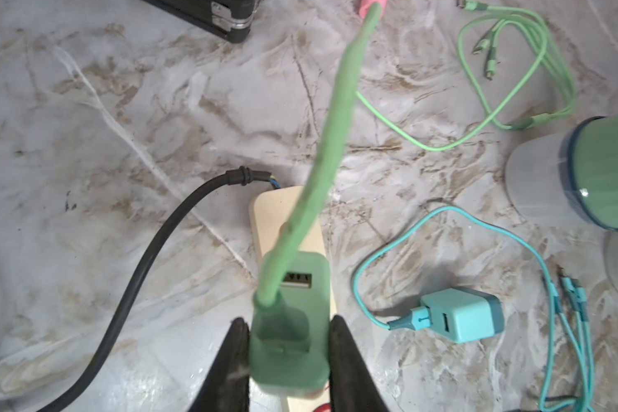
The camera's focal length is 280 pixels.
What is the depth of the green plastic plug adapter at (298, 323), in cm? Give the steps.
Real span ≈ 2.0 cm
Edge pixels: (252, 323), (328, 323)
Span in the image = 328 - 252 = 76 px
Depth = focal length * real span / span in the image = 280 * 2.0 / 76 = 7.4 cm
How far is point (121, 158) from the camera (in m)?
0.201
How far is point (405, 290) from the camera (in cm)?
24.2
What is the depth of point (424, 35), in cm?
28.4
